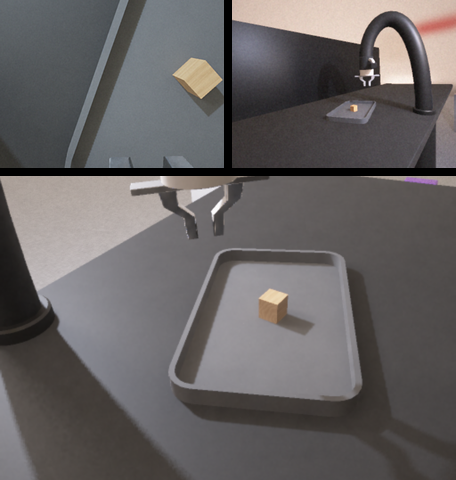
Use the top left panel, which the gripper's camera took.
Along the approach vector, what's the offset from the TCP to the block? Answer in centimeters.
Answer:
9.9 cm.
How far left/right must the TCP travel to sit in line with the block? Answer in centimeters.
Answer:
Right: 7.1 cm.
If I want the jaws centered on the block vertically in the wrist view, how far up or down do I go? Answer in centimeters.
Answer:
Up: 2.8 cm.
